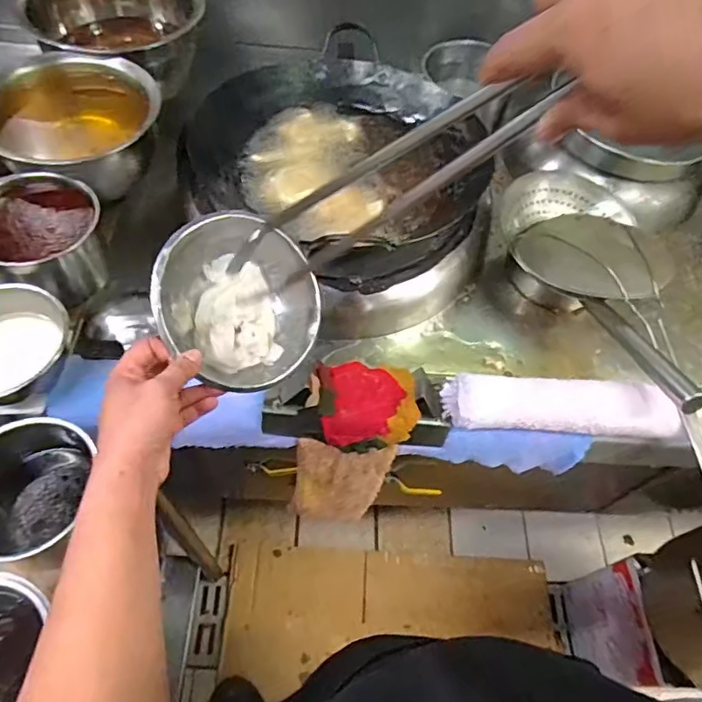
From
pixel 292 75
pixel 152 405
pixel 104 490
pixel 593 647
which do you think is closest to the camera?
pixel 104 490

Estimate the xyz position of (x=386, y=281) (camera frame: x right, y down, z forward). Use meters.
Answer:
(0.055, -0.107, 0.832)

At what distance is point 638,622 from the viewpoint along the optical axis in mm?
1050

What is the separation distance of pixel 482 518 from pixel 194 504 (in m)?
0.752

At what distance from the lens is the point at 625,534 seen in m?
1.425

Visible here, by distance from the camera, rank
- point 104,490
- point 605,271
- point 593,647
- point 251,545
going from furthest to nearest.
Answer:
point 251,545 > point 593,647 > point 605,271 > point 104,490

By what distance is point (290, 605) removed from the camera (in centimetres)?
131.0

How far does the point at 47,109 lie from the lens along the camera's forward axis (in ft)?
2.712

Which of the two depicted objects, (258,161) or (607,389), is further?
(258,161)

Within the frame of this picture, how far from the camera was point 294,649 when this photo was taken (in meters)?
1.266

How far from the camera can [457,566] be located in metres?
1.362

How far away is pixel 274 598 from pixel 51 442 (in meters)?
0.807

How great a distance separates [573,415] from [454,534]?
0.794 meters

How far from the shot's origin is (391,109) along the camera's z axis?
3.046 feet

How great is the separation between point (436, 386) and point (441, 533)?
30.78 inches

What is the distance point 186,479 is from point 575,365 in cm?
97.6

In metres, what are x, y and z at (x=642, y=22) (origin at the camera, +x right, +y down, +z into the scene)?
(0.109, -0.123, 0.201)

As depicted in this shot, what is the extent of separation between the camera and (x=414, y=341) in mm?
892

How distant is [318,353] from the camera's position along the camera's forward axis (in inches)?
33.58

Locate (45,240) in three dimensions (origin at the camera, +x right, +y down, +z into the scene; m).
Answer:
(-0.444, -0.161, 0.783)

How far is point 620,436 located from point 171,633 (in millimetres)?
929

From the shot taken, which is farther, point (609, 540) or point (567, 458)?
point (609, 540)

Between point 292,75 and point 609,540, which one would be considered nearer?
point 292,75
